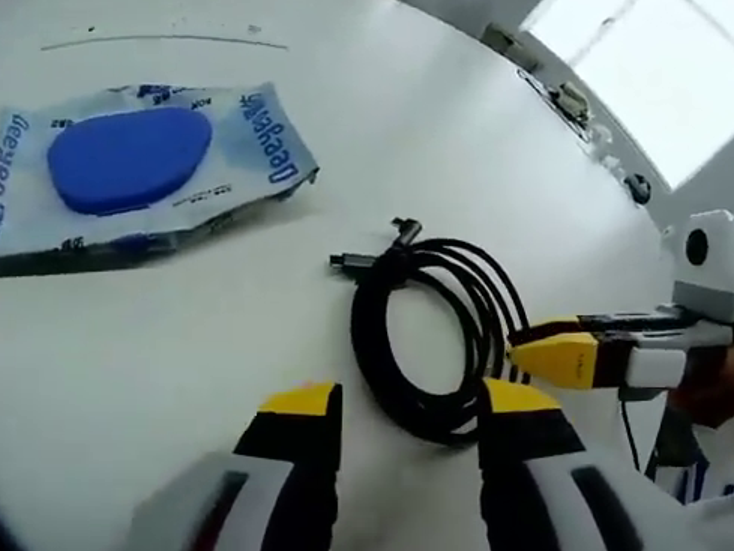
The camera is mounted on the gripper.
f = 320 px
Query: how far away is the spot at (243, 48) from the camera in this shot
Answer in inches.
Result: 9.1in
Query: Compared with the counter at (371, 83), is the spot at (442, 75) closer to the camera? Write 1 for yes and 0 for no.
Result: 0
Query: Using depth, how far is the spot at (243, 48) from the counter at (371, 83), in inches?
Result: 5.6in
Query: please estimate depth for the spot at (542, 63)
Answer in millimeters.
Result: 1704mm
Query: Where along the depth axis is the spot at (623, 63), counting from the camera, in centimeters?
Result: 122.8cm
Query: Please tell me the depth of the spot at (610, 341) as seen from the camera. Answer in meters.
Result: 0.125m
